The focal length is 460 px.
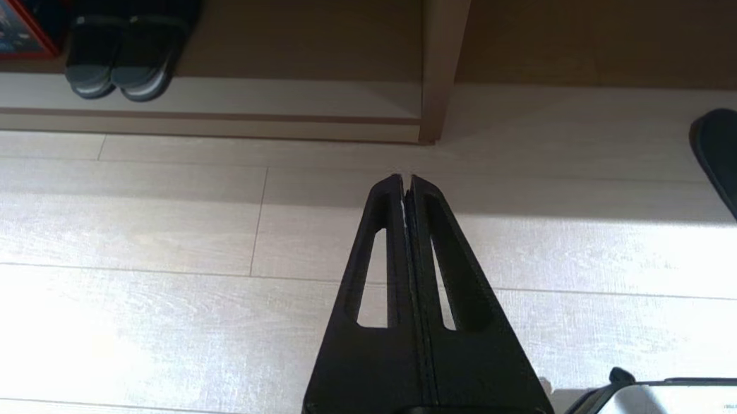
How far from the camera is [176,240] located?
0.744 metres

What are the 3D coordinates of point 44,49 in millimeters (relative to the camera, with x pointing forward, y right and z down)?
(782, -560, -272)

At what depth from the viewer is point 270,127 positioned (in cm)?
78.2

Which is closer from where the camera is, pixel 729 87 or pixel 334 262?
pixel 334 262

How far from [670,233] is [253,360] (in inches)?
26.61

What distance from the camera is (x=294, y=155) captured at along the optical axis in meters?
0.805

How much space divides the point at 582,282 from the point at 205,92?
68.1 cm

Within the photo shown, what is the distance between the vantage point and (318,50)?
0.804 m

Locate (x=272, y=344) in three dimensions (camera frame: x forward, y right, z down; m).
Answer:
(0.673, -0.142, 0.202)

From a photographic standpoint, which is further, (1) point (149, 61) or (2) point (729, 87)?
(2) point (729, 87)

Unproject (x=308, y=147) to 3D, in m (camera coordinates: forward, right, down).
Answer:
(0.811, -0.105, -0.107)

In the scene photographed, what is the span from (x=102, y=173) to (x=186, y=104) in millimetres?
200

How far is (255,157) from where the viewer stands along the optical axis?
805mm

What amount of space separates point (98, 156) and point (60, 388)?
1.282 ft

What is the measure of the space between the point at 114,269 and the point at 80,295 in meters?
0.063

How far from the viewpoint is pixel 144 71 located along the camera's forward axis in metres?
0.755

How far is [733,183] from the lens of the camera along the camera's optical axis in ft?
2.429

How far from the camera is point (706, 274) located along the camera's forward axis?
701 millimetres

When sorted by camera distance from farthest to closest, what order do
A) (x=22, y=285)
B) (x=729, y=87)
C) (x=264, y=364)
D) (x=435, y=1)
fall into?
(x=729, y=87)
(x=22, y=285)
(x=264, y=364)
(x=435, y=1)

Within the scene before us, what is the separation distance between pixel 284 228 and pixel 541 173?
441 millimetres

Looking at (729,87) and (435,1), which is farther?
(729,87)

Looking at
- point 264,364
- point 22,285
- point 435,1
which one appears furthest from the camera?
point 22,285

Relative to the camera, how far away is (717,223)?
2.406ft
